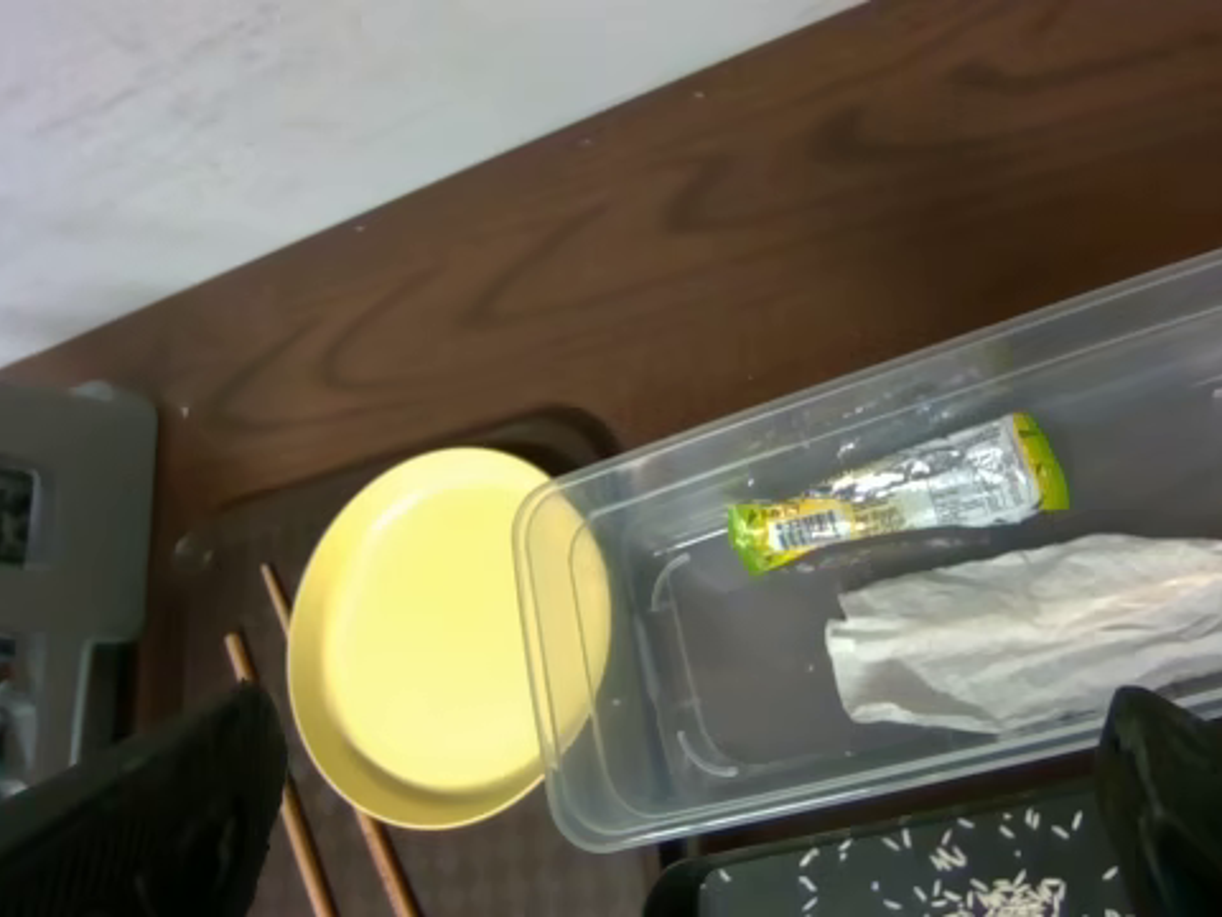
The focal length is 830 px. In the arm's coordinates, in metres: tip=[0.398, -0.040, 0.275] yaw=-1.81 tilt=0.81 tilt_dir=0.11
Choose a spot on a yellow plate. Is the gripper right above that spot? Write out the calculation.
Yellow plate: at (423, 635)
Going straight down, the gripper lands at: (907, 740)
Offset right in the picture ≈ -0.244 m
Offset up in the picture ≈ 0.050 m
Picture right, in the arm's axes = (cos(yaw), sin(yaw)) = (cos(-1.81), sin(-1.81)) = (-0.237, -0.972)
Picture up, in the arm's axes = (-sin(yaw), cos(yaw)) = (0.972, -0.237)
Move = offset right × picture right + offset up × picture up = -0.244 × (-0.237, -0.972) + 0.050 × (0.972, -0.237) = (0.106, 0.225) m
New position = tip + move = (0.398, -0.040) + (0.106, 0.225) = (0.504, 0.185) m
Length of the move = √(0.106² + 0.225²) = 0.249 m
Lined up (within 0.02 m)? 0.249 ≥ 0.02, so no
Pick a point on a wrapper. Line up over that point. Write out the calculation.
Wrapper: at (894, 497)
Going straight down, the gripper lands at: (907, 740)
Offset right in the picture ≈ 0.006 m
Offset up in the picture ≈ 0.094 m
Picture right, in the arm's axes = (cos(yaw), sin(yaw)) = (cos(-1.81), sin(-1.81)) = (-0.237, -0.972)
Picture up, in the arm's axes = (-sin(yaw), cos(yaw)) = (0.972, -0.237)
Move = offset right × picture right + offset up × picture up = 0.006 × (-0.237, -0.972) + 0.094 × (0.972, -0.237) = (0.090, -0.028) m
New position = tip + move = (0.398, -0.040) + (0.090, -0.028) = (0.488, -0.068) m
Length of the move = √(0.090² + (-0.028)²) = 0.094 m
Lined up to begin with (within 0.02 m)? 0.094 ≥ 0.02, so no
